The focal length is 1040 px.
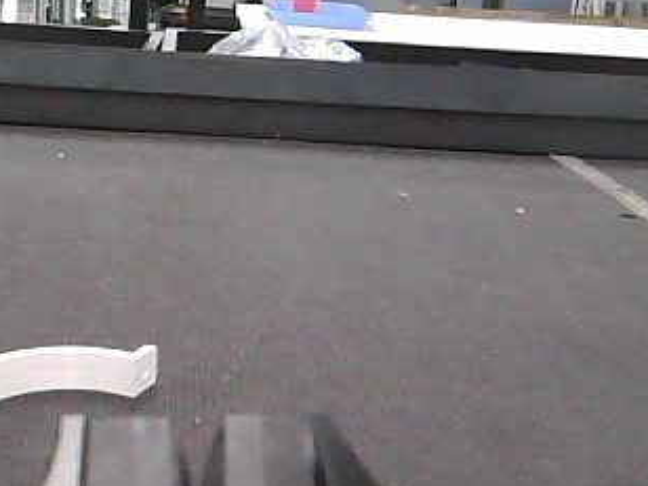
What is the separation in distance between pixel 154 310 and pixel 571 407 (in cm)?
23.9

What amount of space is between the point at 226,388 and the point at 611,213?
0.481 meters

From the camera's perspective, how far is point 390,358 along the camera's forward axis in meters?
0.588

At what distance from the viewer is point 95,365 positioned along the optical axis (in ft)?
1.710

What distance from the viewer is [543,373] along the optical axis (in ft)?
1.934

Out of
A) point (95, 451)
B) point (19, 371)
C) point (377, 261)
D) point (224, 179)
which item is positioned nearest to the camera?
point (95, 451)

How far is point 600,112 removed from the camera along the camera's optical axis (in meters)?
1.103

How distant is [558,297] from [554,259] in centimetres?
8.0

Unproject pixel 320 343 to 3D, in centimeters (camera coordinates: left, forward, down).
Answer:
(0.2, 59.8, 5.7)

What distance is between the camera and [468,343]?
0.617 meters

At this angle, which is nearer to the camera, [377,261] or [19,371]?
[19,371]

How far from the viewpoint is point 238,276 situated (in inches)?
27.18

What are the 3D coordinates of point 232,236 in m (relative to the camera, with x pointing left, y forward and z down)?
(0.067, 0.767, -0.005)

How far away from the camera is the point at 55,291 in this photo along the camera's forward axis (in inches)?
24.93

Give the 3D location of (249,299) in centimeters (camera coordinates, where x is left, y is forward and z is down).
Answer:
(4.7, 65.2, 3.6)

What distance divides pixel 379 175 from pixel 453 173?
0.246 feet

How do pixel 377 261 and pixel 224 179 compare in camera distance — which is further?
pixel 224 179

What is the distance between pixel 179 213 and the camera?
0.814 m

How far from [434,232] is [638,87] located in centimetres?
38.3

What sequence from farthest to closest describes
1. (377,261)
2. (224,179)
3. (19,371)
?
(224,179)
(377,261)
(19,371)

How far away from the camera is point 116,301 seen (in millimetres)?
628

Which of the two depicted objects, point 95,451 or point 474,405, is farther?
point 474,405

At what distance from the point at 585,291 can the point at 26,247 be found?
38.1cm
